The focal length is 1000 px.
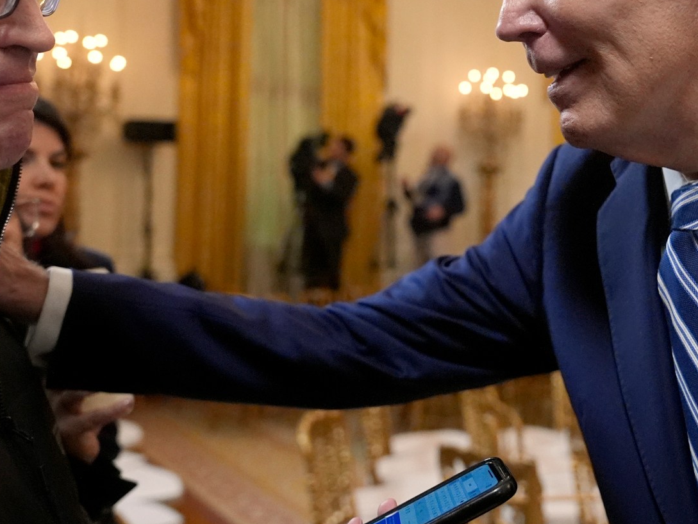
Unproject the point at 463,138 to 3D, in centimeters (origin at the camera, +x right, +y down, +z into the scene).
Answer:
(125, -136, 1089)

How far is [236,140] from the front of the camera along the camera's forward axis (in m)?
10.0

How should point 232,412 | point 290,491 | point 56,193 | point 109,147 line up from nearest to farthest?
point 56,193
point 290,491
point 232,412
point 109,147

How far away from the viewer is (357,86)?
10387mm

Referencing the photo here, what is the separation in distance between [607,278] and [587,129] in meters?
0.22

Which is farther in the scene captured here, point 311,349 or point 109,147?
point 109,147

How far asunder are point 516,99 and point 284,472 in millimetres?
5788

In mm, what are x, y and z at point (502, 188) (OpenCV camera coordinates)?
(1717, -821, 11059)

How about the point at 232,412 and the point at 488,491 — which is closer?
the point at 488,491

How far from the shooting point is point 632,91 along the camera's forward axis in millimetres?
1256

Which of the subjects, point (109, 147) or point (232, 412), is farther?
point (109, 147)

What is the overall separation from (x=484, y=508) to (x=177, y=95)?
922 cm

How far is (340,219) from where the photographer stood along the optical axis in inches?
384

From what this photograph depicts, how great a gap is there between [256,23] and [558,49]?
918cm

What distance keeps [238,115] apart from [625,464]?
29.6ft

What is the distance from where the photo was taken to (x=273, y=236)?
10.3 m

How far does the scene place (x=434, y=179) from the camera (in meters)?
10.2

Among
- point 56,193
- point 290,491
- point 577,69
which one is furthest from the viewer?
point 290,491

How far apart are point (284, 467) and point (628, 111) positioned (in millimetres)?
5554

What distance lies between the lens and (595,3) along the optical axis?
1.24 m

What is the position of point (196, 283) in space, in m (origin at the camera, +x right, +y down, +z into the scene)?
(-1.21, 0.17, 8.39)

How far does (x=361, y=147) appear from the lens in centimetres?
1043

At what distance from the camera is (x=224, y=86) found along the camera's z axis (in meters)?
9.96
